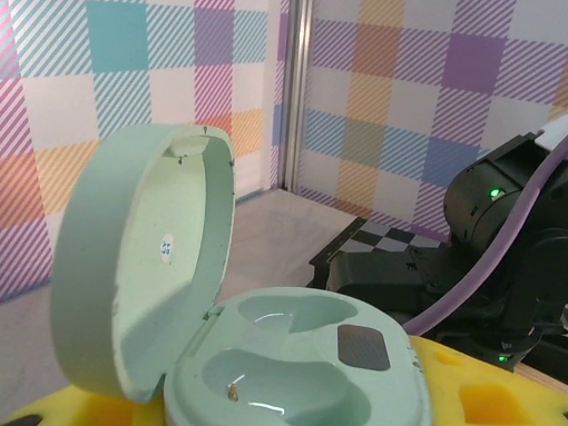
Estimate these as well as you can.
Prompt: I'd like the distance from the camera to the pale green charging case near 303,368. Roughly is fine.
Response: 7 centimeters

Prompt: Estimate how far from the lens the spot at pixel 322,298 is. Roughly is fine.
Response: 10 centimeters

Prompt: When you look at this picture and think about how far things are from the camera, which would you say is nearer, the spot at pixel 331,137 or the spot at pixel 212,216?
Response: the spot at pixel 212,216

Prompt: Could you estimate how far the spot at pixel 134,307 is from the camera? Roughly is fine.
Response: 8 centimeters

